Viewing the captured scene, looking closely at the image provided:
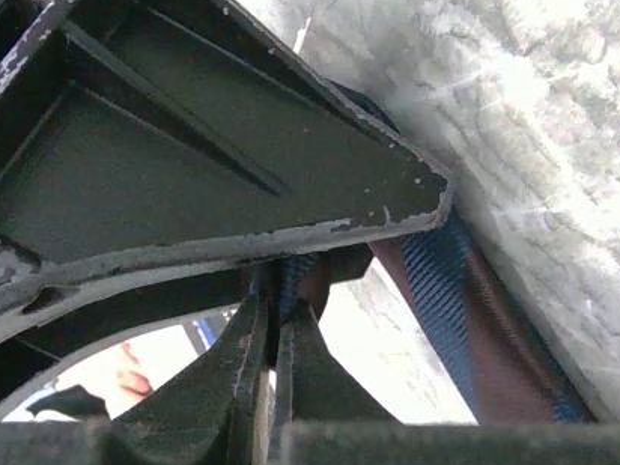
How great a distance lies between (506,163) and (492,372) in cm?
4.9

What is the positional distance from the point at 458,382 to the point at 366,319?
0.190 feet

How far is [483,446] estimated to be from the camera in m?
0.03

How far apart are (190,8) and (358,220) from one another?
51 mm

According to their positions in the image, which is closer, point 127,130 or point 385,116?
point 127,130

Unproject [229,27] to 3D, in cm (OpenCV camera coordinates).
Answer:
(-1.5, -3.8, 12.2)

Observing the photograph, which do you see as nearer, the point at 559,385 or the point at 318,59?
the point at 559,385

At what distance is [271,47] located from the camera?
0.401 feet

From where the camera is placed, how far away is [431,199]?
129 millimetres

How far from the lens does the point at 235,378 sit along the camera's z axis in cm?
9.4

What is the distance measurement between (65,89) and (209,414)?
68 millimetres

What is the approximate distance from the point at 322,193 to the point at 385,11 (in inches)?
1.85

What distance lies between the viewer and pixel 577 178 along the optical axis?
11.6 cm

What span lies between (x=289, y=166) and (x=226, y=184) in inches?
0.50

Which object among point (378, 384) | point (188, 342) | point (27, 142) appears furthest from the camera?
point (188, 342)

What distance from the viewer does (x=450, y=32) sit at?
0.13 metres

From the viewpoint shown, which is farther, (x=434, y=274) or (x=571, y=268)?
(x=434, y=274)

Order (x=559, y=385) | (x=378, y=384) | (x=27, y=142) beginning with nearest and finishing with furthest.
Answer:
1. (x=27, y=142)
2. (x=559, y=385)
3. (x=378, y=384)

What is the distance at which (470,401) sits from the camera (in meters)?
0.16

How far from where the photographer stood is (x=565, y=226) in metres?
0.12

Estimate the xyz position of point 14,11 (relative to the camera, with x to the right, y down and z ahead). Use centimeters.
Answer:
(-5.6, -4.2, 12.2)

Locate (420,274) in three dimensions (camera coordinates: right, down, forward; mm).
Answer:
(27, 10, 159)

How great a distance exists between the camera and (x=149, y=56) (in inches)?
4.83
